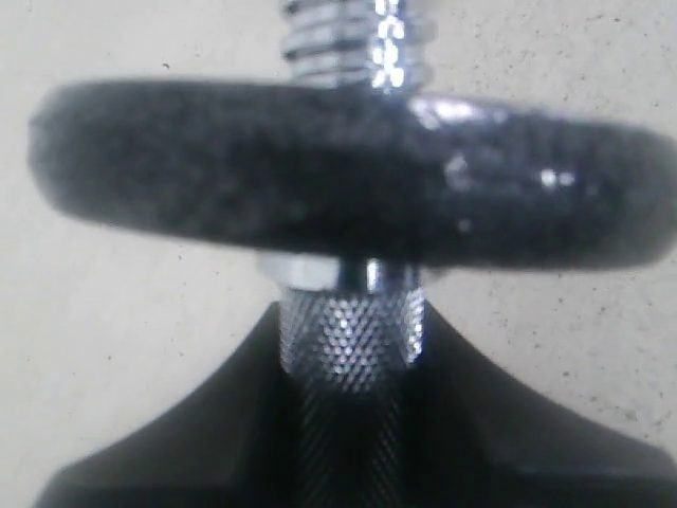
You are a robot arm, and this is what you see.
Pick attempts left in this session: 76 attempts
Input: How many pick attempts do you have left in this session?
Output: 76 attempts
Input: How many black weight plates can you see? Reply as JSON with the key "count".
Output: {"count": 1}
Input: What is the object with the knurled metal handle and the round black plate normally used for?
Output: It is normally used for lifting as strength exercise.
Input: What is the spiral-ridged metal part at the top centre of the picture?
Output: It is the threaded end of a shiny metal bar.
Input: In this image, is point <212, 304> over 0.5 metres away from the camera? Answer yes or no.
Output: no
